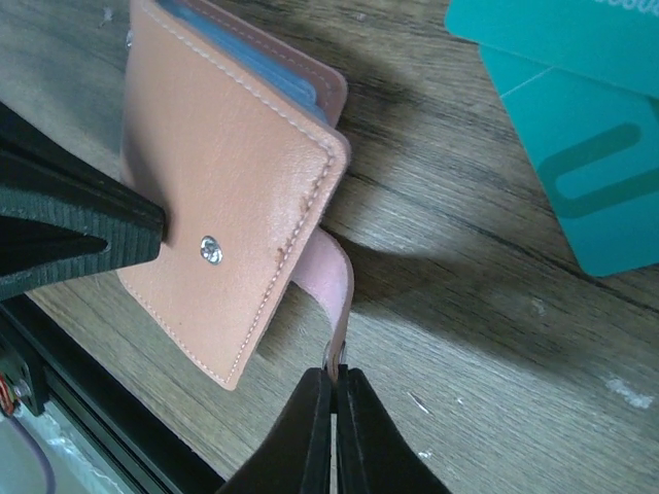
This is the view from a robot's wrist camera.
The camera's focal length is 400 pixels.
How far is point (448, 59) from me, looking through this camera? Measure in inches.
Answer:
Around 3.3 inches.
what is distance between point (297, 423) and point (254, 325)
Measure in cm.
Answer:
Around 5.7 centimeters.
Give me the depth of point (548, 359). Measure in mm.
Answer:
Around 93 millimeters.
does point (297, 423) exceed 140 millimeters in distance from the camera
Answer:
No.
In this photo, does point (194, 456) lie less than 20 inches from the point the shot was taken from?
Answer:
Yes.
